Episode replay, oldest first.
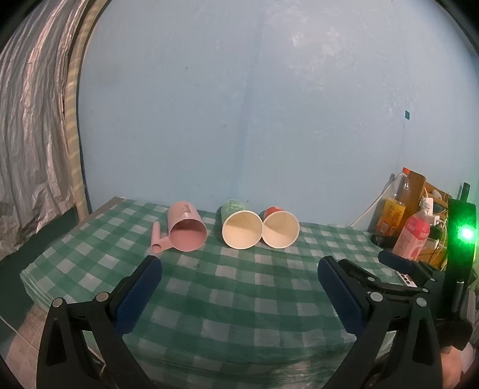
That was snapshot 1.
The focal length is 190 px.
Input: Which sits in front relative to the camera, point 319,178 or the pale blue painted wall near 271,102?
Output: The pale blue painted wall near 271,102 is closest.
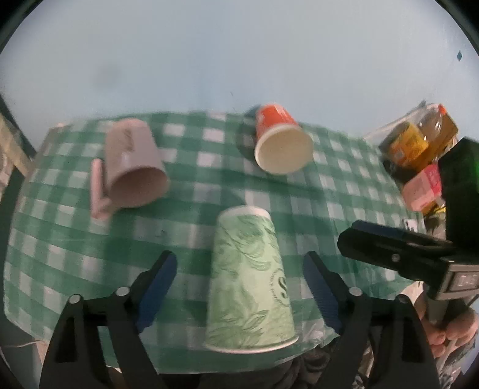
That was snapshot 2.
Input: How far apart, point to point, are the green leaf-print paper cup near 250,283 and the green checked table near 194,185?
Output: About 15.8 centimetres, straight-line.
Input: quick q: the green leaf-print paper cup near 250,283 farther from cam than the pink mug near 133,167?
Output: No
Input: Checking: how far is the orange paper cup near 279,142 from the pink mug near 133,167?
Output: My estimate is 19.3 centimetres.
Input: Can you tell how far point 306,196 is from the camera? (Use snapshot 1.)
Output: It's about 53.0 centimetres away.
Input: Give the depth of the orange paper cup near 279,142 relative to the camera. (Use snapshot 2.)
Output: 25.6 centimetres.
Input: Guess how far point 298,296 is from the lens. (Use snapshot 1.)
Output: Roughly 27.4 centimetres from the viewpoint.
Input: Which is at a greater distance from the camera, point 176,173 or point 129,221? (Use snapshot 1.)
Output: Point 176,173 is further.
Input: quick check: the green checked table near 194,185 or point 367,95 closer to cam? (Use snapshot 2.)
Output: The green checked table near 194,185, it seems.
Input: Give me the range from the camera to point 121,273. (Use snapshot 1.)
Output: I'd estimate 24.5 centimetres.
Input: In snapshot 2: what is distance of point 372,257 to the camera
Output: Estimated at 8.6 centimetres.
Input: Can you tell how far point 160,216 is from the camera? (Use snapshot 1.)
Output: Around 45.1 centimetres.
